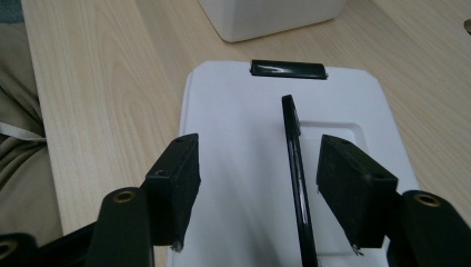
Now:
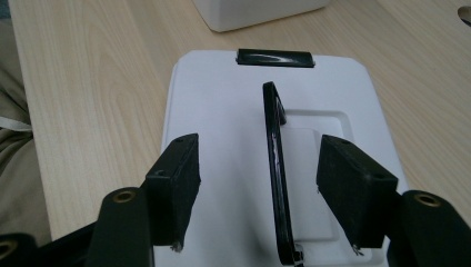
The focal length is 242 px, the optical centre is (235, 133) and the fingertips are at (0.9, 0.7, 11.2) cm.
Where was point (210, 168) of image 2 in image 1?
[221, 172]
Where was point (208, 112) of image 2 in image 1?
[223, 123]
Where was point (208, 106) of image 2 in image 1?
[223, 116]
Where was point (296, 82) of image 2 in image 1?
[310, 94]
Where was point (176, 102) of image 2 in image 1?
[191, 113]
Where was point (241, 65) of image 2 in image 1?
[255, 76]
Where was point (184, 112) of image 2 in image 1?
[199, 123]
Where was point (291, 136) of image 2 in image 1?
[307, 147]
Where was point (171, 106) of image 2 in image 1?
[186, 116]
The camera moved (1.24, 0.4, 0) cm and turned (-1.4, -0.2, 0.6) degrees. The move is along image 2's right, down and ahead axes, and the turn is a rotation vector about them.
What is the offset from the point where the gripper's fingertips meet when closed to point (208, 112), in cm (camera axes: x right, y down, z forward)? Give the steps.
Match in image 1: (223, 123)
Lens distortion: small
Corrected for the turn = (223, 123) rotated by (1.4, 0.2, -0.6) degrees = (224, 117)
Parallax in x = 224 − 208 = 16 px
Pixels from centre = 224 − 235 = -11 px
Depth = (focal length × move right − pixels from centre × move ahead) / parallax = (242 × 1.24 − (-11) × 0) / 16 = (300.08 − 0) / 16 = 300.08 / 16 = 18.8 cm
Right of the camera = (x − centre x) × depth / focal length = (208 − 235) × 18.8 / 242 = -2.1 cm
Down from the camera = (y − centre y) × depth / focal length = (112 − 133) × 18.8 / 242 = -1.6 cm
From the fingertips = (right, down, depth) − fingertips = (-2.1, -1.6, 18.8) − (0.9, 0.7, 11.2) = (-3.0, -2.3, 7.6) cm
Between the fingers? no
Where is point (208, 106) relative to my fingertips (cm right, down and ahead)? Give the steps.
Match in image 1: (223, 116)
Lens distortion: small
Corrected for the turn = (223, 116) rotated by (1.4, 0.2, -0.6) degrees = (224, 110)
Parallax in x = 224 − 208 = 16 px
Pixels from centre = 224 − 235 = -11 px
Depth = (focal length × move right − pixels from centre × move ahead) / parallax = (242 × 1.24 − (-11) × 0) / 16 = (300.08 − 0) / 16 = 300.08 / 16 = 18.8 cm
Right of the camera = (x − centre x) × depth / focal length = (208 − 235) × 18.8 / 242 = -2.1 cm
Down from the camera = (y − centre y) × depth / focal length = (106 − 133) × 18.8 / 242 = -2.1 cm
From the fingertips = (right, down, depth) − fingertips = (-2.1, -2.1, 18.8) − (0.9, 0.7, 11.2) = (-3.0, -2.8, 7.6) cm
Between the fingers? no
